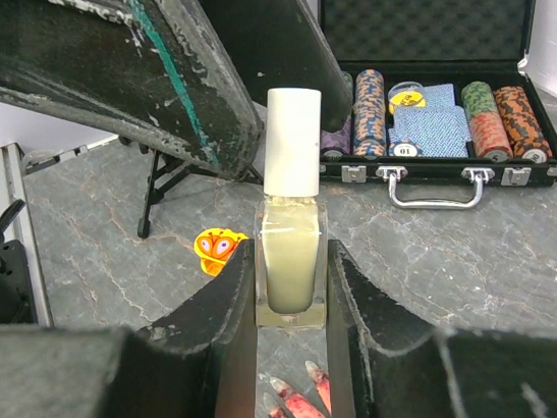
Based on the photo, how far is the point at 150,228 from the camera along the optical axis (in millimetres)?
520

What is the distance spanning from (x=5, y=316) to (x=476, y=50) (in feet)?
2.178

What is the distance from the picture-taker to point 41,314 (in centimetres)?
45.4

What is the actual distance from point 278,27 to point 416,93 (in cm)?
50.7

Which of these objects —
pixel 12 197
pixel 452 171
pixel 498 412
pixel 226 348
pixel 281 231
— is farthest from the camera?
pixel 12 197

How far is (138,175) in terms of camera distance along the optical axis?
0.587m

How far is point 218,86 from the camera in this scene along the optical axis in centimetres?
8.5

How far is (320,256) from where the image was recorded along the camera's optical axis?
0.396ft

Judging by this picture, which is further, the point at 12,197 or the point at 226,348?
the point at 12,197

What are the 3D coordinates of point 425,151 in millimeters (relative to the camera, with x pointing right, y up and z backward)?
(177, 69, -521)

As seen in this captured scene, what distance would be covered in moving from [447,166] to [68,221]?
0.451 m

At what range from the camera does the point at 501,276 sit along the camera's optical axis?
16.75 inches

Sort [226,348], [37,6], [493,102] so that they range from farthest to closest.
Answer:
1. [493,102]
2. [37,6]
3. [226,348]

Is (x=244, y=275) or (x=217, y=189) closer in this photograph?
(x=244, y=275)

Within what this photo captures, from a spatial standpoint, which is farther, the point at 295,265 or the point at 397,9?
the point at 397,9

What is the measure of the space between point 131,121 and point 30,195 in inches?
22.29

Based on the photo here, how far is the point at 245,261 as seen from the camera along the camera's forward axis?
0.121 m

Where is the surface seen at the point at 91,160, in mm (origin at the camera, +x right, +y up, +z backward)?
(-259, 68, -621)

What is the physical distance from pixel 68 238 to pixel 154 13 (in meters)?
0.498

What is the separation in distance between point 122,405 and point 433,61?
68.5 centimetres

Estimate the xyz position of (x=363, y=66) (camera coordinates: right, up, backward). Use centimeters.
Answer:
(12.6, 21.0, -63.9)

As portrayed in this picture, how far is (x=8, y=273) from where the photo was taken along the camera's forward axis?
0.489 metres

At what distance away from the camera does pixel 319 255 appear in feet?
0.395
